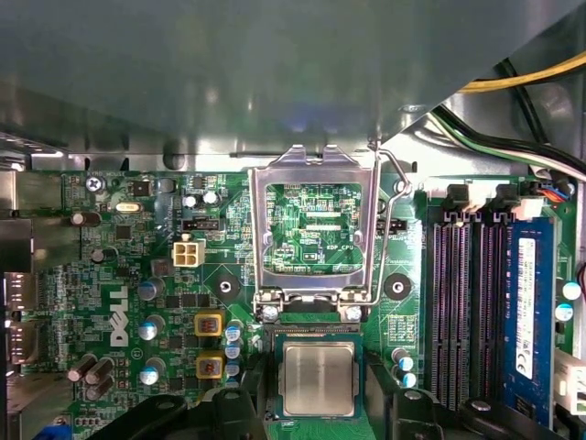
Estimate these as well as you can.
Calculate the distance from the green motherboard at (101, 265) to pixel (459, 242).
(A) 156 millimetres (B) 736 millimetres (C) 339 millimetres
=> (A) 156 millimetres
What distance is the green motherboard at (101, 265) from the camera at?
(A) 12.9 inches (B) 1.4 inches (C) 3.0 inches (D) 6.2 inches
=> (D) 6.2 inches
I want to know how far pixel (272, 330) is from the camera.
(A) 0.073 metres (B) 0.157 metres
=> (B) 0.157 metres
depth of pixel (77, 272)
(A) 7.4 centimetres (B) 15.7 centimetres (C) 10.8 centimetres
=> (B) 15.7 centimetres
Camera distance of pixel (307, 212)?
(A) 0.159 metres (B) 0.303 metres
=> (A) 0.159 metres
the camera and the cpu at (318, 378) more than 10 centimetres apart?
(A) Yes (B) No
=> (A) Yes
